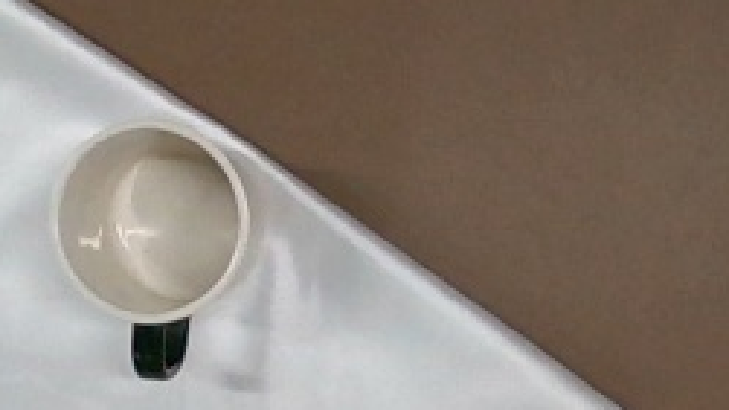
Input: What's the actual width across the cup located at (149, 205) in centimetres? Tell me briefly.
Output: The cup located at (149, 205) measures 9.6cm across.
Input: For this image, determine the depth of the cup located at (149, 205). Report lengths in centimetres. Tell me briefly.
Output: The camera sees the cup located at (149, 205) at a depth of 60.5cm.
